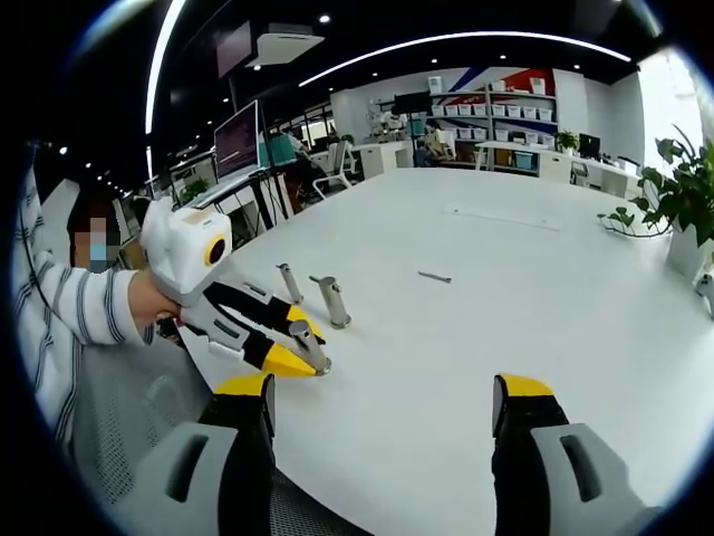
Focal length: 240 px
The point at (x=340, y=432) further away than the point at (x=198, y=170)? No
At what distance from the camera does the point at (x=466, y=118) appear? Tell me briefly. About 4.227 metres from the camera.
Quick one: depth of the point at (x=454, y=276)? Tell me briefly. Somewhere near 0.334 metres.
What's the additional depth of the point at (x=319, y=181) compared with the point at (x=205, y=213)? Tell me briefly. Approximately 2.033 metres.
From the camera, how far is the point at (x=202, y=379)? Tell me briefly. Roughly 0.252 metres from the viewpoint.
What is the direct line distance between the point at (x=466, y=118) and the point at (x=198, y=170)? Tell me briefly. ~6.223 metres
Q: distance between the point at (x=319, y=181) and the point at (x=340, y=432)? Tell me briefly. It's about 2.321 metres.
